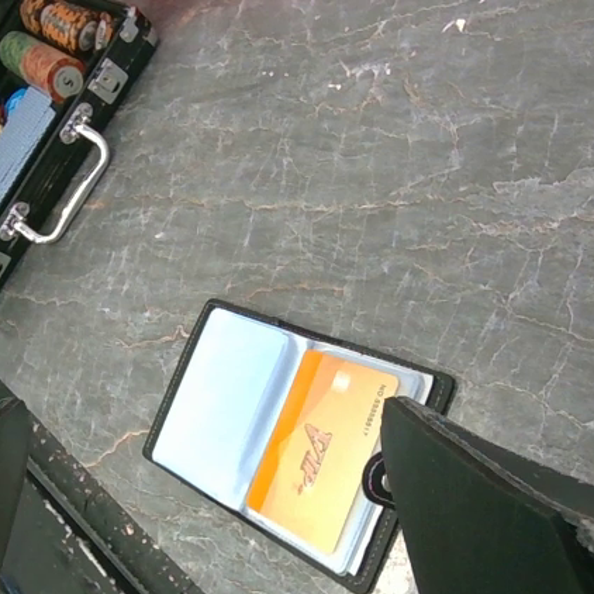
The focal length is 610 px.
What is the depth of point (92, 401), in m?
0.417
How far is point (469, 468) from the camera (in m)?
0.100
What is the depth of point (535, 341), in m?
0.252
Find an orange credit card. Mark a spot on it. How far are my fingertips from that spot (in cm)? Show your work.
Where the fingertips would meet: at (204, 410), depth ≈ 14.9 cm
Orange credit card: at (323, 444), depth ≈ 28.8 cm
Forward = object depth - fingertip depth = 28.8 - 14.9 = 13.9 cm
Right of the fingertips ≈ 5.5 cm
Down from the fingertips ≈ 3.2 cm
Distance = sqrt(forward^2 + right^2 + down^2) = sqrt(13.9^2 + 5.5^2 + 3.2^2) = 15.3 cm
